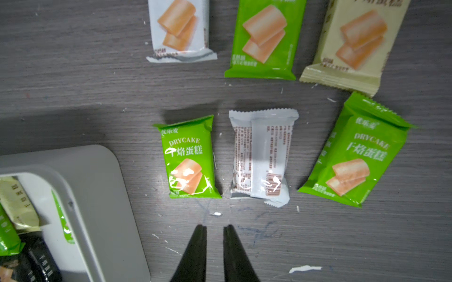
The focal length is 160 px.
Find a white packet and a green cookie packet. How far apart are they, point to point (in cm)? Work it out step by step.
White packet: at (178, 18), depth: about 11.2 cm
Green cookie packet: at (269, 20), depth: about 10.8 cm
Gap in the image plane: about 6.4 cm
Depth gap = 11.2 - 10.8 = 0.4 cm
Straight-line distance = sqrt(gap in the image plane^2 + depth gap^2) = sqrt(6.4^2 + 0.4^2) = 6.4 cm
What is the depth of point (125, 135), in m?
0.16
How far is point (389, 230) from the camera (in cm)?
15.1
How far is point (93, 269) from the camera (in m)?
0.12
